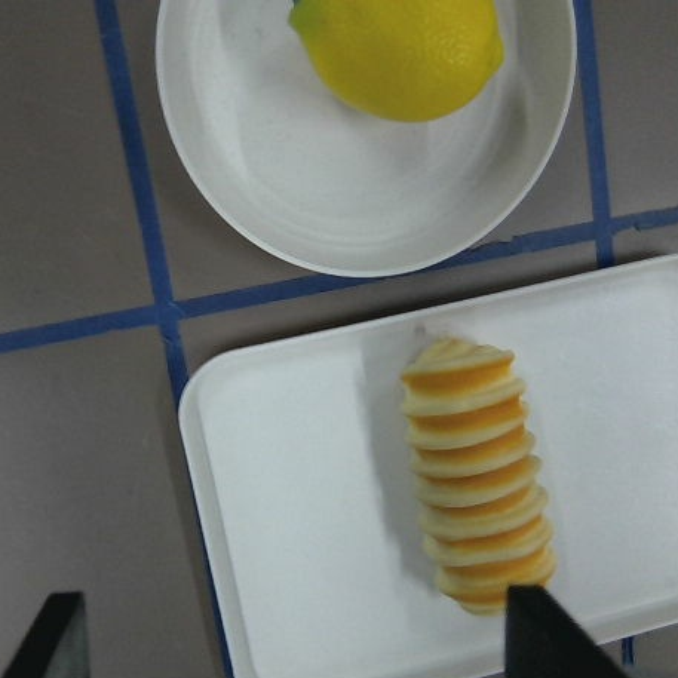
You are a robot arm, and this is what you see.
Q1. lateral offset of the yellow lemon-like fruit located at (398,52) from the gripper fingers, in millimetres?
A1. 53 millimetres to the right

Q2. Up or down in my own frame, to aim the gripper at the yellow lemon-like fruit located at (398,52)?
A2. up

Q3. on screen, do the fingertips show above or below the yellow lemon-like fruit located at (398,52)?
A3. below

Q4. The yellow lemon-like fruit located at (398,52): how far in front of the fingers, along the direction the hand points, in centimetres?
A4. 14.6 centimetres

